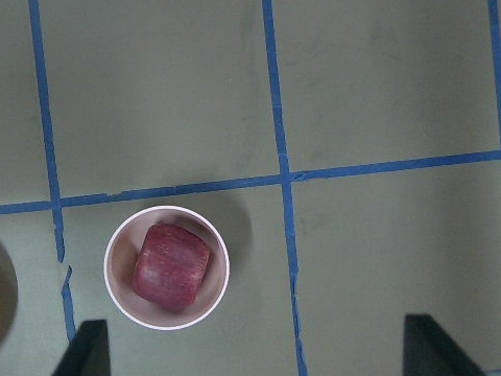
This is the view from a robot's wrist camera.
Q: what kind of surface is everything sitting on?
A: a plain grey-brown surface marked with blue tape lines
Q: Forward gap along the gripper's axis between gripper tips and the bowl seen at (119, 294)? Tell me briefly.
A: Roughly 11.8 inches ahead of the tips.
Q: I need to know whether the point seen at (171, 265) is less than 20 inches from the hand's fingertips. Answer yes or no.
A: yes
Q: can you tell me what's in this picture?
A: a pale pink round bowl with a dark red, rounded blocky object in it sits on a greyish surface with blue tape lines, with dark gripper tips at the bottom corners and part of another round object at the left edge.
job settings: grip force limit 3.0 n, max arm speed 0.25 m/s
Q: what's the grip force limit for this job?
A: 3.0 n
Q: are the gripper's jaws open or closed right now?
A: open
